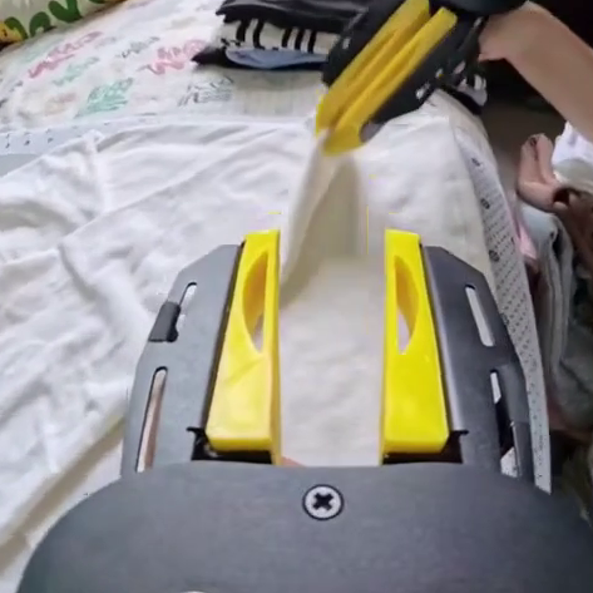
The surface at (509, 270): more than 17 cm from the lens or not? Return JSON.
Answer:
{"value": true}
